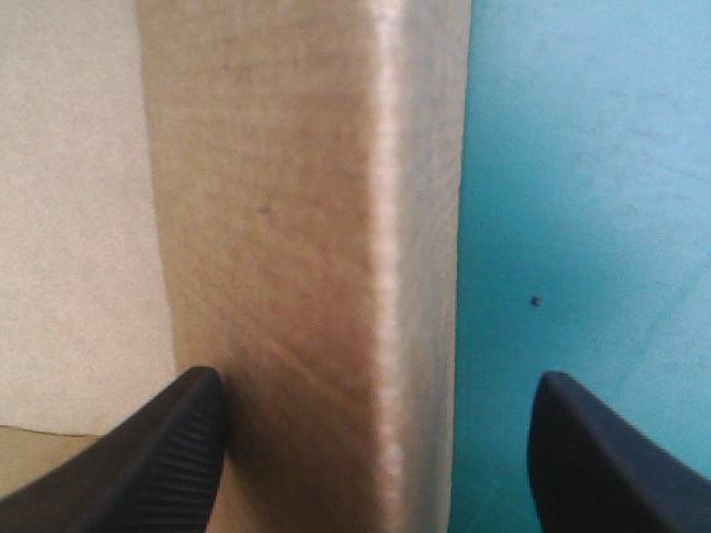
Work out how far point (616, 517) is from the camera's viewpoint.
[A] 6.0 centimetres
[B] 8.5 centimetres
B

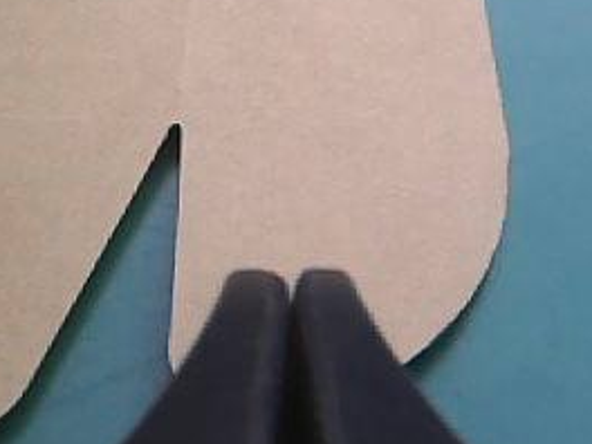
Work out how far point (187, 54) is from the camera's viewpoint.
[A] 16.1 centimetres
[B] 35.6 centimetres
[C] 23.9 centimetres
B

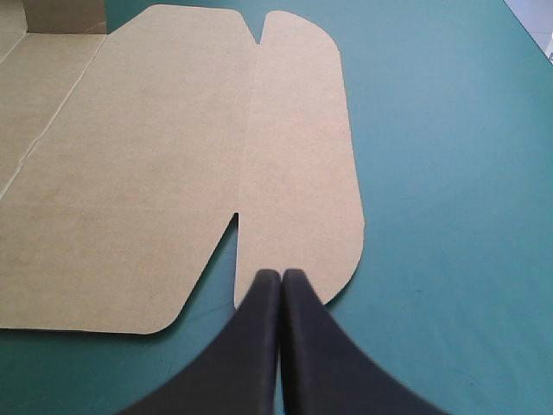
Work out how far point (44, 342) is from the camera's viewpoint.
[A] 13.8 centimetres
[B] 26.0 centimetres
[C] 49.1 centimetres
B

